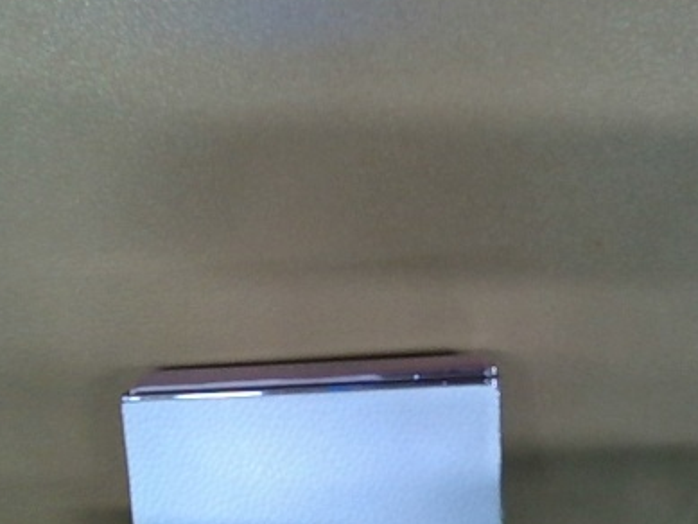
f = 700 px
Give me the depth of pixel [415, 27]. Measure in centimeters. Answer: 13.5 cm from the camera.
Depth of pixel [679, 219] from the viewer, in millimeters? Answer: 144 mm, roughly.
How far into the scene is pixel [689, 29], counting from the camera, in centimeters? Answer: Its depth is about 13.6 cm.
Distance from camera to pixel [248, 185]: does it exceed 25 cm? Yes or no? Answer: No.
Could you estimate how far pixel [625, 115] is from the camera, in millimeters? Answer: It's 139 mm away.
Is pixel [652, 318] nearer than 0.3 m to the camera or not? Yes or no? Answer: Yes.
